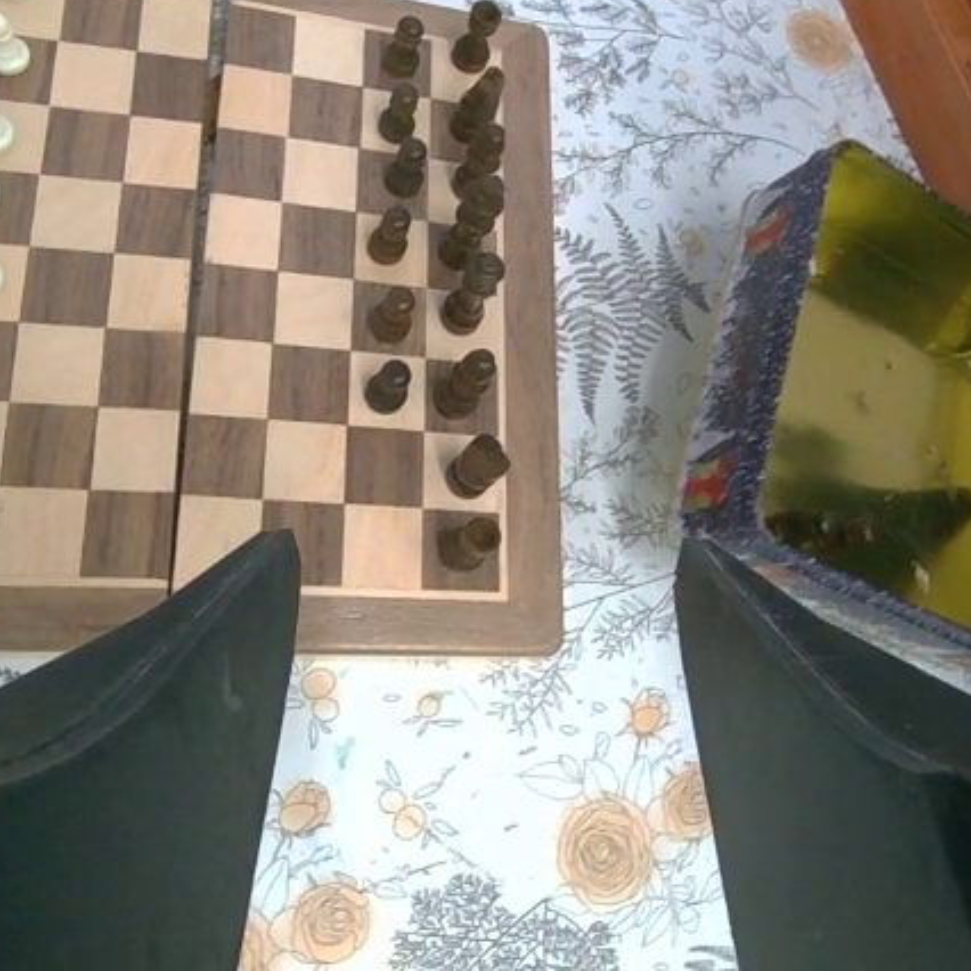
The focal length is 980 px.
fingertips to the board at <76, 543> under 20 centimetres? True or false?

false

